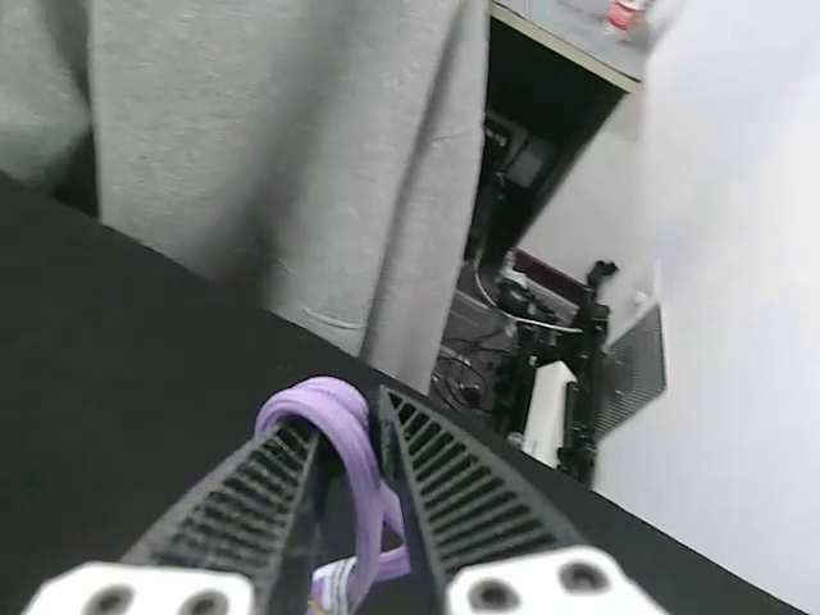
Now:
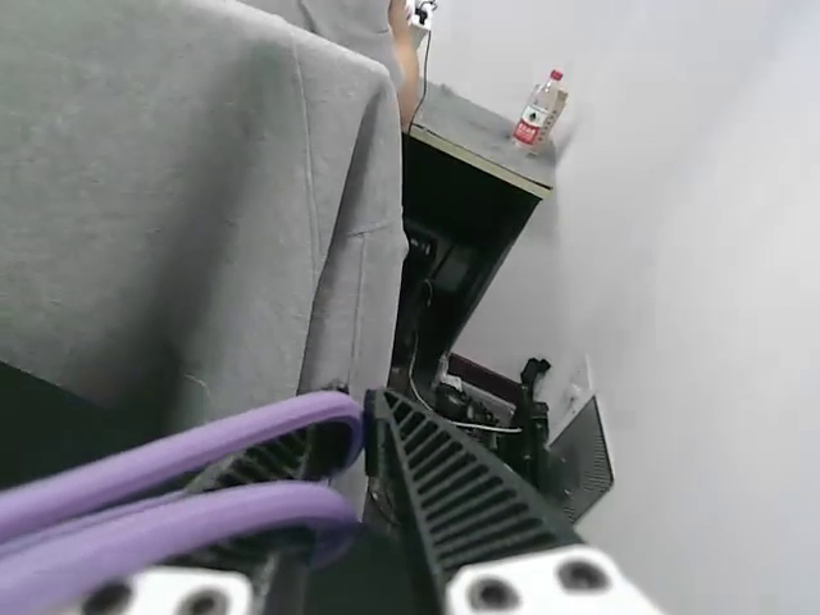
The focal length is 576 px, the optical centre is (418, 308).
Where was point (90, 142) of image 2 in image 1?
[201, 47]
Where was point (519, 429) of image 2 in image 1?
[579, 330]
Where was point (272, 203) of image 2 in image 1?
[360, 109]
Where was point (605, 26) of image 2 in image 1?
out of view
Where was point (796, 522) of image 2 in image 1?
out of view
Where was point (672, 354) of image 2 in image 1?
[743, 267]
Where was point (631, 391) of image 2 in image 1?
[695, 301]
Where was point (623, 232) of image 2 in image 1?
[714, 134]
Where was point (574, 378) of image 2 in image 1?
[640, 284]
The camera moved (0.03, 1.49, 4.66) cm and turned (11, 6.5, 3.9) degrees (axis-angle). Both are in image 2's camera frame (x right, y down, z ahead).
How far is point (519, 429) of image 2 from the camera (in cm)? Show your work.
Same point in image 1: (579, 330)
Lens distortion: small
Without the rotation = (579, 330) rotated by (-11, -6.5, -3.9) degrees = (518, 432)
Disparity in y = 432 - 429 = 3 px, too small to triangulate
Depth ~ 158.3 cm
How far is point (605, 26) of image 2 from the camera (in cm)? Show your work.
Same point in image 1: out of view, so can't triangulate
Depth ~ 152.9 cm
